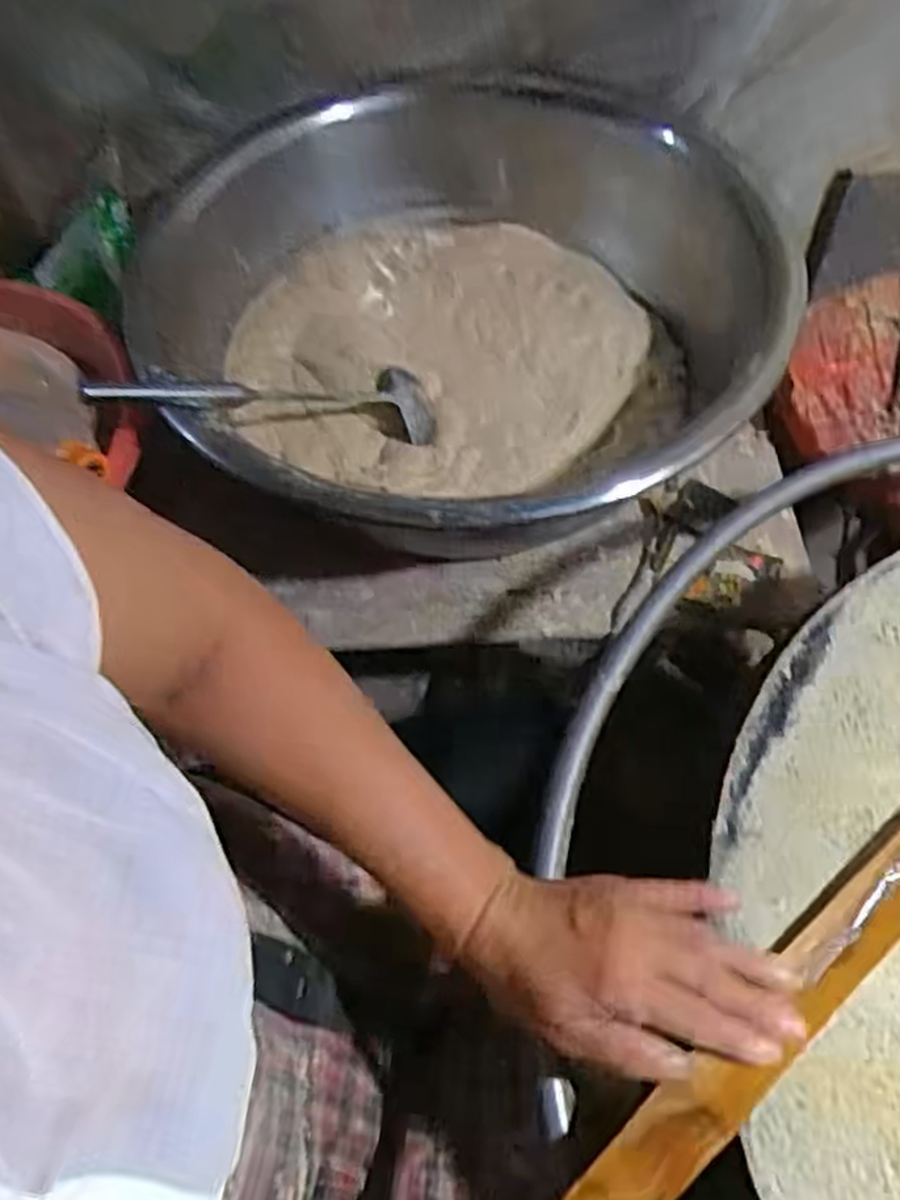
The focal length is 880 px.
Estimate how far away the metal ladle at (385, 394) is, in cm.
76.0
